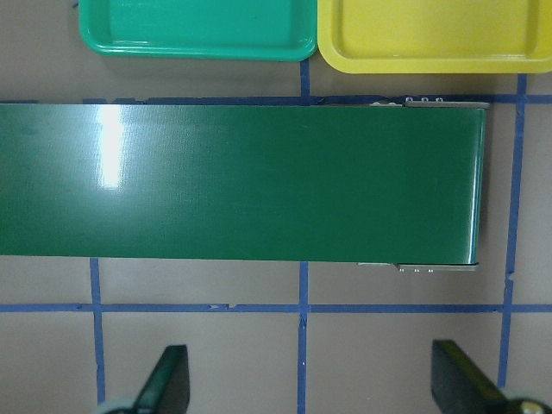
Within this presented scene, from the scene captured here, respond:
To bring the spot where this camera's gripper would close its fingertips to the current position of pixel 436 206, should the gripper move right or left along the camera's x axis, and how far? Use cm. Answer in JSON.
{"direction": "right", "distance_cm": 14.1}

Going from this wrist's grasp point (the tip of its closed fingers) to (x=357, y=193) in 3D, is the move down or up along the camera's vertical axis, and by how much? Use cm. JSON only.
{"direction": "up", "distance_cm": 7.1}

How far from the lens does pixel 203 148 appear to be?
0.385 metres

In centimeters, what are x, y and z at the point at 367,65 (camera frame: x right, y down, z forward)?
(9.2, -14.5, 41.0)

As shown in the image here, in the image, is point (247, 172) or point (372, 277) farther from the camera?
point (372, 277)

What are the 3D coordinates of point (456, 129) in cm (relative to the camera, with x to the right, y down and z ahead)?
(16.8, -7.3, 37.7)

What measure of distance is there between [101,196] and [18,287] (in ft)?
0.641

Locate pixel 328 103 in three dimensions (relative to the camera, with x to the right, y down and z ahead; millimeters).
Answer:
(56, -114, 445)

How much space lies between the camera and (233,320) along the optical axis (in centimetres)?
47.8

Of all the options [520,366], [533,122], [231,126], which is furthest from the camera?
[520,366]

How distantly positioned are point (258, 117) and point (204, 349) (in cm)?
28.6

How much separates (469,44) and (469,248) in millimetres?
222

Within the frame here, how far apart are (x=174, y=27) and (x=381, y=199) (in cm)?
28.8

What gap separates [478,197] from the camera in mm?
386

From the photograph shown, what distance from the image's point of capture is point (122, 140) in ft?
1.263

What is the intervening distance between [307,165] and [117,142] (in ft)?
0.602

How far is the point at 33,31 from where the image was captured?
0.440 m

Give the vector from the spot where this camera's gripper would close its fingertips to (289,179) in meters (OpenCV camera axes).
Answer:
(-0.001, -0.084, 0.227)

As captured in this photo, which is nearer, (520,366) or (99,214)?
(99,214)

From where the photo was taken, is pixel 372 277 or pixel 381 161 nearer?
pixel 381 161

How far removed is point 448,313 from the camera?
1.552 feet

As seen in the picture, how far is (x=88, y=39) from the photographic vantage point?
0.415 metres

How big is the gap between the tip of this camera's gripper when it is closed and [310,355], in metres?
0.345

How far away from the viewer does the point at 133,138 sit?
38.5cm

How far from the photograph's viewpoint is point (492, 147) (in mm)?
447

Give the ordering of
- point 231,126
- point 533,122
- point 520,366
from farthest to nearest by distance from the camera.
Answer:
point 520,366 > point 533,122 > point 231,126

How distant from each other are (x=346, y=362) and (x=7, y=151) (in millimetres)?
431
